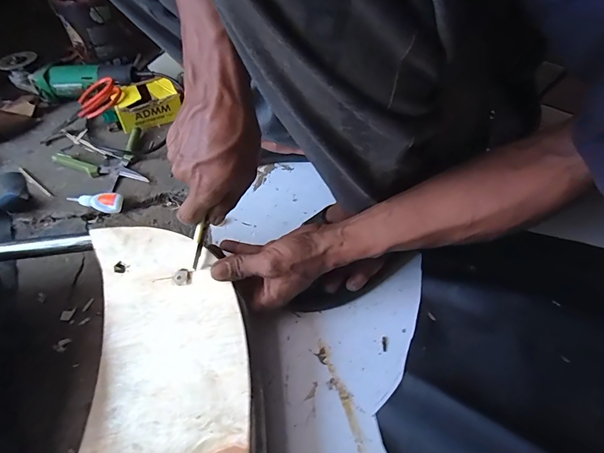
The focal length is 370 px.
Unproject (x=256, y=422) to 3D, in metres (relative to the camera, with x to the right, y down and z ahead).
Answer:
(-0.038, 0.167, 0.315)

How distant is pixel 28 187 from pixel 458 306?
2.181ft

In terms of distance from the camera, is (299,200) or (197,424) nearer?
(197,424)

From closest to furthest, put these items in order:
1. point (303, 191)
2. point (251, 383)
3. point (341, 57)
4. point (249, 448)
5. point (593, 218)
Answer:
1. point (341, 57)
2. point (249, 448)
3. point (251, 383)
4. point (593, 218)
5. point (303, 191)

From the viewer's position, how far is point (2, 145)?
67.1 cm

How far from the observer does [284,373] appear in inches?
14.84

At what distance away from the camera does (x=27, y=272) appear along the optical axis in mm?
484

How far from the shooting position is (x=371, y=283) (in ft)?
1.422

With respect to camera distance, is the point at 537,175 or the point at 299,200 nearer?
the point at 537,175

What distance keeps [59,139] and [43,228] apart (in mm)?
228

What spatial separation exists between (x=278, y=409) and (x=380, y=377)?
0.348 ft

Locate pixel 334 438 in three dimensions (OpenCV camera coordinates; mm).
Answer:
(30, 193, 336)

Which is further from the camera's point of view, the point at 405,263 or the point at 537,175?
the point at 405,263

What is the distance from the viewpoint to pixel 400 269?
451 millimetres

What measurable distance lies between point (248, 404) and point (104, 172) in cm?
46.9

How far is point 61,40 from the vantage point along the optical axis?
120.2cm

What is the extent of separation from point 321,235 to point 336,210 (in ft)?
0.265

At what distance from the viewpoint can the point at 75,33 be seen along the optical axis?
2.644 ft

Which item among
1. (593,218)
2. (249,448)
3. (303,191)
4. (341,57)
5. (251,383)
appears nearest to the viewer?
(341,57)

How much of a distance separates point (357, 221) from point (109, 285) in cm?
27.5

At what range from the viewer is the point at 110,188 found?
586 millimetres

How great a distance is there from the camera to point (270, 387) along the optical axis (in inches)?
14.43

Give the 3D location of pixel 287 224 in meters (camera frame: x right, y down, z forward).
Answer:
(-0.020, -0.003, 0.517)
